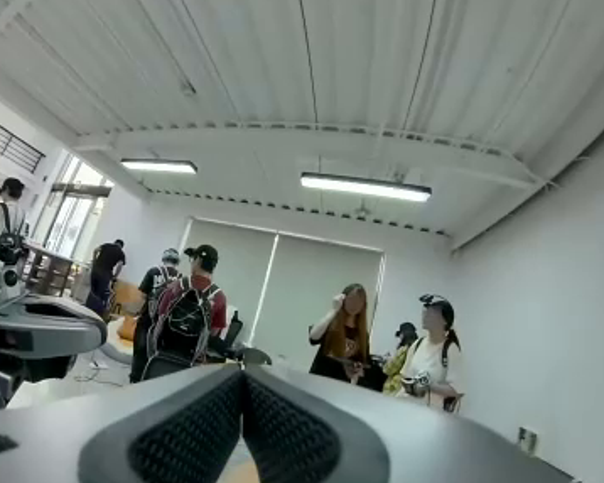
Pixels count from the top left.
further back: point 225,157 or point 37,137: point 37,137
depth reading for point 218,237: 430 cm
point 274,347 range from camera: 377 cm
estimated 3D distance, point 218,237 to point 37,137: 677 cm
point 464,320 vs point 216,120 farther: point 464,320
